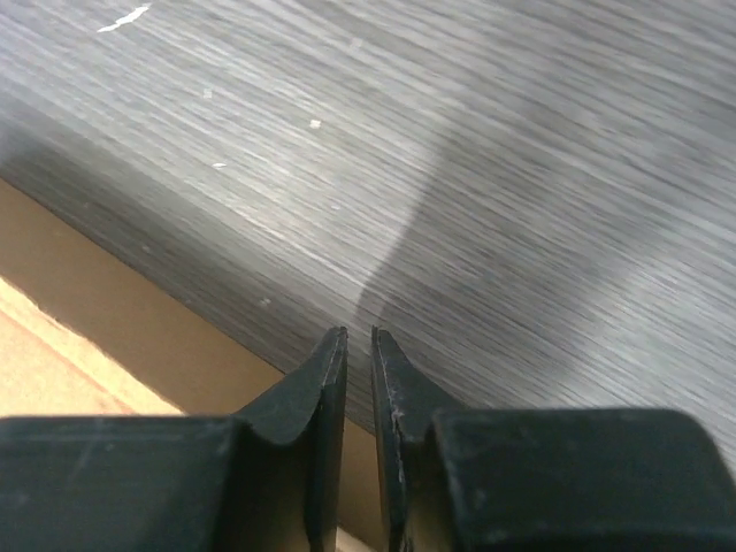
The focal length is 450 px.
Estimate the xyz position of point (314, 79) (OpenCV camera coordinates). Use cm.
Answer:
(-1.5, -6.4, 14.3)

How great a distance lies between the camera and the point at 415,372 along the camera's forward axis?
4.04 inches

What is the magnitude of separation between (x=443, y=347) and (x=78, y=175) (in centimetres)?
17.0

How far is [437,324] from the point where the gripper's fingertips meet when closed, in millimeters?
29

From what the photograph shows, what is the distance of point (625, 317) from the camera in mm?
133

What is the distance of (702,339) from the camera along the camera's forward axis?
0.418ft

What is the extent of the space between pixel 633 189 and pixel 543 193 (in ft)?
0.075

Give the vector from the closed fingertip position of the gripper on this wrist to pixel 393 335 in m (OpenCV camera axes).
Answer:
(0.014, 0.002, 0.014)

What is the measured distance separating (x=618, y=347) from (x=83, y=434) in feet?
0.470

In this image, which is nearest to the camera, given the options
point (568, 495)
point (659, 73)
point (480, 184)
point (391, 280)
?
point (568, 495)

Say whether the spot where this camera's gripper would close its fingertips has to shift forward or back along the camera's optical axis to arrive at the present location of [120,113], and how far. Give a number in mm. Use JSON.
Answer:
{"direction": "forward", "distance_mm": 25}

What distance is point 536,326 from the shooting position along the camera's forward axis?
0.144 m

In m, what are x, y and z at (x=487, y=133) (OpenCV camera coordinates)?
(0.036, -0.042, 0.130)

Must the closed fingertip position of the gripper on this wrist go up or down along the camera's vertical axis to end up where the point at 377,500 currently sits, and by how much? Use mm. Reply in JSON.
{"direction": "down", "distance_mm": 51}

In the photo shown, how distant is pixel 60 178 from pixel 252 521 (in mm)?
207

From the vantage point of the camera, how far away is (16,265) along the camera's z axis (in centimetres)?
15.5

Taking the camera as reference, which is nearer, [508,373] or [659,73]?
[659,73]

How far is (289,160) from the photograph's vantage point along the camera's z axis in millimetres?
155

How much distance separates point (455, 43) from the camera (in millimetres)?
125

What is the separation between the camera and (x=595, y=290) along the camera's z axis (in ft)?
0.438

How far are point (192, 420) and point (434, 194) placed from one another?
0.391 feet

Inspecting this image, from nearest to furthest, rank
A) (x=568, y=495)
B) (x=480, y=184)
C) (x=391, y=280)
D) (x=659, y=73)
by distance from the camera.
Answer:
(x=568, y=495) < (x=659, y=73) < (x=480, y=184) < (x=391, y=280)

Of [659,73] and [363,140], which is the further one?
[363,140]

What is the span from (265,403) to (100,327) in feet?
0.307

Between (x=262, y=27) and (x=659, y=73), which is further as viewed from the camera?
(x=262, y=27)

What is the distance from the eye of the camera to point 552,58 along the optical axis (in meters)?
0.118

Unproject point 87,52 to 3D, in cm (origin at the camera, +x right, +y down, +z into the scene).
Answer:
(-10.5, -8.8, 17.1)
